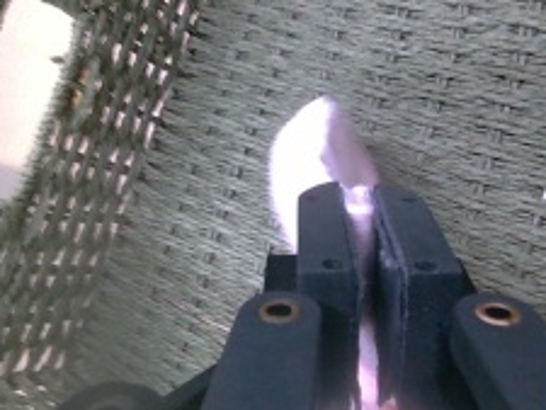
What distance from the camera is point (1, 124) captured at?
0.924 feet

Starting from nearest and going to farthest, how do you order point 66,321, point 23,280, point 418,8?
point 418,8 < point 23,280 < point 66,321

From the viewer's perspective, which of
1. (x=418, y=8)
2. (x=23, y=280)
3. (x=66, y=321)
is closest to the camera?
(x=418, y=8)

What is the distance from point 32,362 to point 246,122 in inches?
6.02

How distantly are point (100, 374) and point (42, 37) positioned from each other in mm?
168

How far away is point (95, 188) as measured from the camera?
0.25 metres

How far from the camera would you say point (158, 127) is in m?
0.27

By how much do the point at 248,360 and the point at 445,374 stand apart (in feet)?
0.11

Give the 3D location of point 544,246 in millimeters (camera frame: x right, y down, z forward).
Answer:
(96, 15, 181)

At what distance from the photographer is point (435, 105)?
206 millimetres

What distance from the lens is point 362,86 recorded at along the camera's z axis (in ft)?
0.73

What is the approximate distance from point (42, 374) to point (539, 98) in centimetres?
25.4

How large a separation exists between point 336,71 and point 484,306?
0.17m

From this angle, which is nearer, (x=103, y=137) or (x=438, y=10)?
(x=438, y=10)

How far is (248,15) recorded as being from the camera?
258 mm

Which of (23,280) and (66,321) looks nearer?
(23,280)

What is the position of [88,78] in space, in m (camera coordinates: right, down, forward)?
(-0.078, -0.054, 0.230)

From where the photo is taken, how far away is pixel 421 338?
8.0 centimetres

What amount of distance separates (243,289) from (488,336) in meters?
0.18

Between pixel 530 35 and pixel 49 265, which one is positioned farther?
pixel 49 265

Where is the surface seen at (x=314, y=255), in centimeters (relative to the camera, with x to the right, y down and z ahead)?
(0.7, 0.8, 8.5)

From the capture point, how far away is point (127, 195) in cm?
27.4

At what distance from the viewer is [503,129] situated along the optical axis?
0.19 metres
